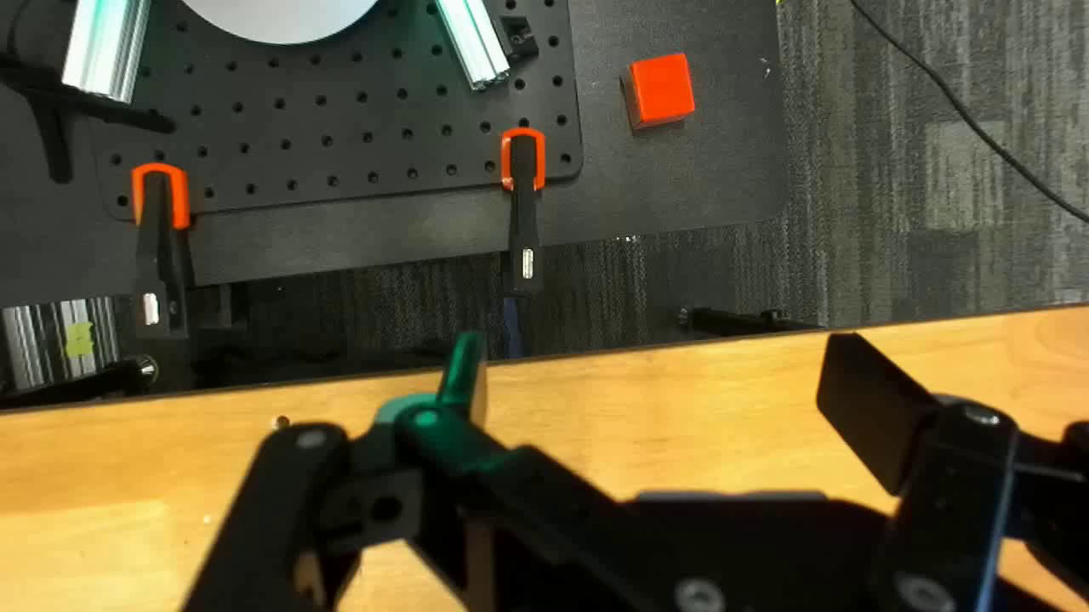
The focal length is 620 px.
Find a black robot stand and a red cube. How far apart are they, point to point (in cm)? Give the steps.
Black robot stand: pixel (357, 238), depth: about 41.8 cm
Red cube: pixel (663, 89), depth: about 41.3 cm
Gap across the image: about 22.6 cm
Depth gap = 41.8 - 41.3 = 0.5 cm
Total distance = sqrt(gap across the image^2 + depth gap^2) = sqrt(22.6^2 + 0.5^2) = 22.6 cm
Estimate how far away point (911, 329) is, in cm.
45.3
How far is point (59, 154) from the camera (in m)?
0.398
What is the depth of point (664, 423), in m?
0.442
